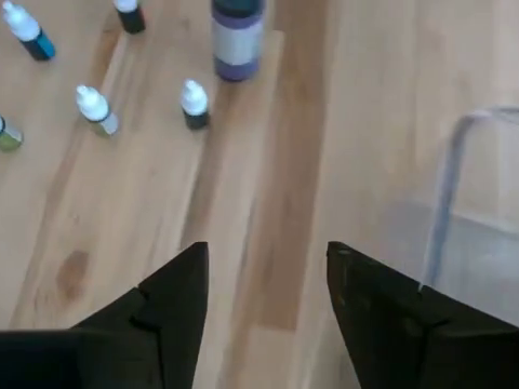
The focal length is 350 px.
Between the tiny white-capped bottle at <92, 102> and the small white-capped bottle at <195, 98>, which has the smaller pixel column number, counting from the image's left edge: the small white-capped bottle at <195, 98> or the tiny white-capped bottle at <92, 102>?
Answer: the tiny white-capped bottle
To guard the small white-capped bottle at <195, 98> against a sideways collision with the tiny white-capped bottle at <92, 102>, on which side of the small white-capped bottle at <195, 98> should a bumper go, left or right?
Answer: left
